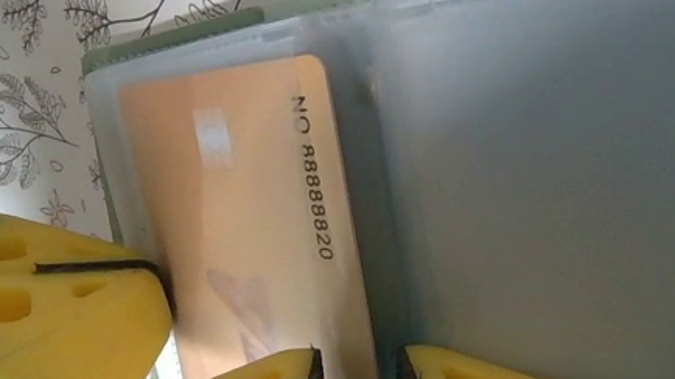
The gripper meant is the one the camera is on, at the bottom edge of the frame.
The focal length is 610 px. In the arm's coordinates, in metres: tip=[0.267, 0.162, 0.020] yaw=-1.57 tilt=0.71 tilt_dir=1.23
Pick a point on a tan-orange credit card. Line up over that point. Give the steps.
Tan-orange credit card: pixel (237, 160)
Spot straight below the gripper: (366, 371)
Error right in the picture ≈ -0.027 m
Error up in the picture ≈ 0.030 m
Picture right, in the arm's axes = (cos(yaw), sin(yaw)) = (cos(-1.57), sin(-1.57)) = (0.001, -1.000)
Picture up, in the arm's axes = (-sin(yaw), cos(yaw)) = (1.000, 0.001)
Move = error right * picture right + error up * picture up = -0.027 * (0.001, -1.000) + 0.030 * (1.000, 0.001) = (0.030, 0.027) m
Goal = tip + move = (0.267, 0.162) + (0.030, 0.027) = (0.297, 0.189) m
Distance to move = sqrt(0.030^2 + 0.027^2) = 0.040 m
Lined up before moving (within 0.02 m)? 0.040 >= 0.02, so no
